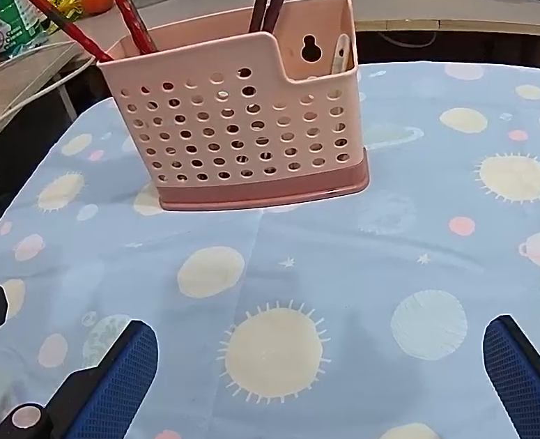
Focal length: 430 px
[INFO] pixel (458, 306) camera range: 0.251 meters.
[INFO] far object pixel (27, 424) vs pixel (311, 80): Pixel (311, 80).
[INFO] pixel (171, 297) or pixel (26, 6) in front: Pixel (171, 297).
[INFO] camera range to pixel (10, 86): 0.556 meters.
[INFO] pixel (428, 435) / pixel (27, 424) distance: 0.204 meters.
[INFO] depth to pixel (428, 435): 0.203 meters.
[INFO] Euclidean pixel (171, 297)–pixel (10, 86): 0.485 meters.
